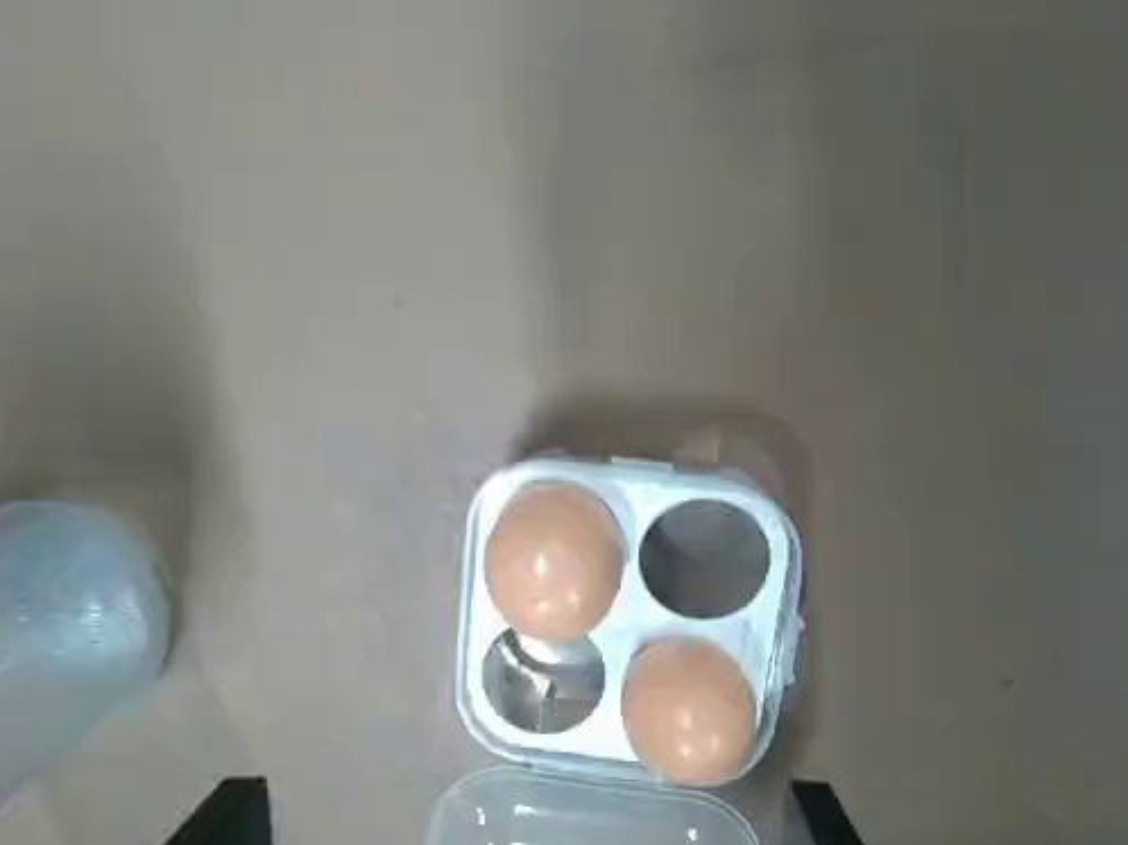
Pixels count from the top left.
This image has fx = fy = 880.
The real width of the brown egg seen at (553,549) is roughly 40 mm.
The camera sees the egg carton at a depth of 288 mm.
